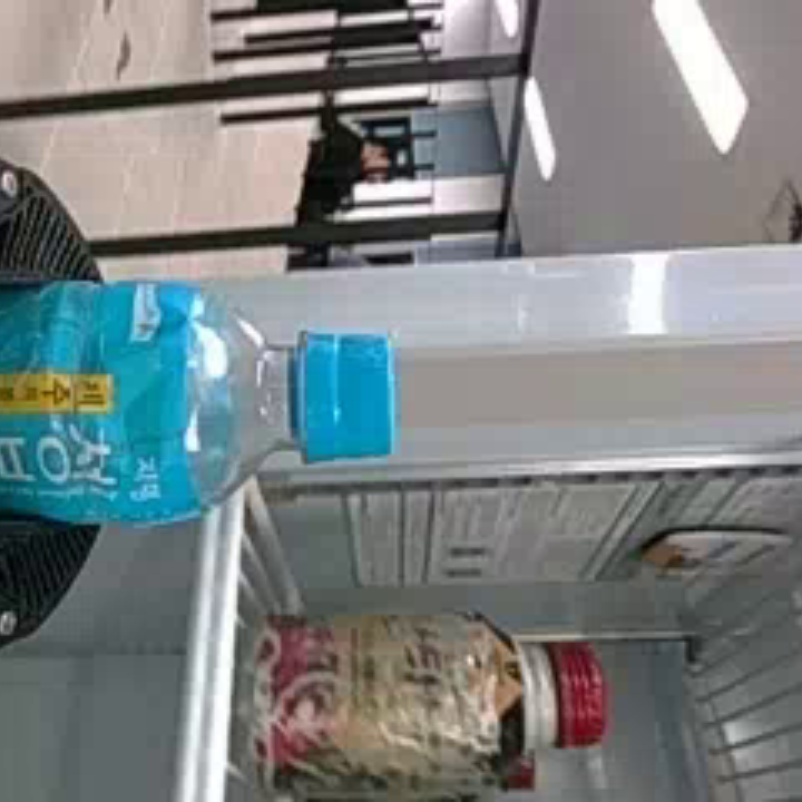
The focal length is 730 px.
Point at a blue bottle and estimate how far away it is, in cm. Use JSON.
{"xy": [71, 402], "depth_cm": 14.2}
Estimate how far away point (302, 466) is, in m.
0.310
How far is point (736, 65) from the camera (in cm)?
276.0
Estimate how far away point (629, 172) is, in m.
3.747
